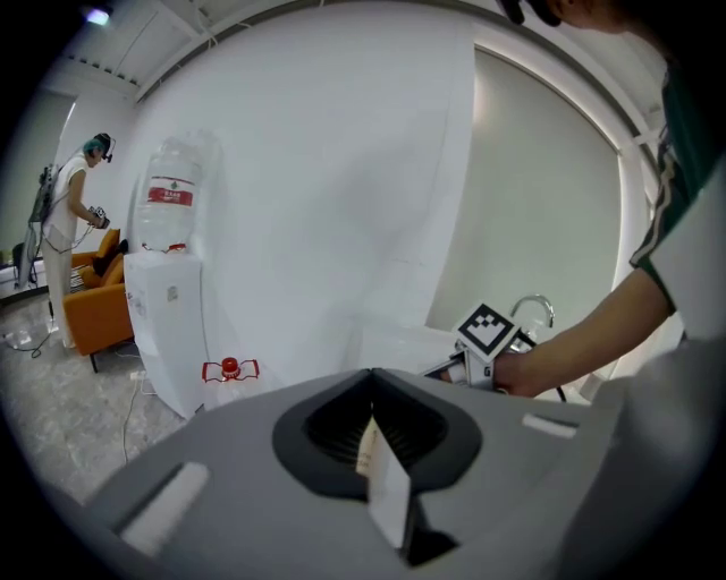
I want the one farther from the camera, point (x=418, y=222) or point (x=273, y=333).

Point (x=273, y=333).

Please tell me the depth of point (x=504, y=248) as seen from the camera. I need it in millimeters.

608 mm.

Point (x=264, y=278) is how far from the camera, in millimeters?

577 mm.

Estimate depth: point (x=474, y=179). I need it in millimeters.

568 mm.

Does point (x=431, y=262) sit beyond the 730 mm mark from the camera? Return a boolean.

False

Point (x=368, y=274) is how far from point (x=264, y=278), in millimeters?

382 mm.

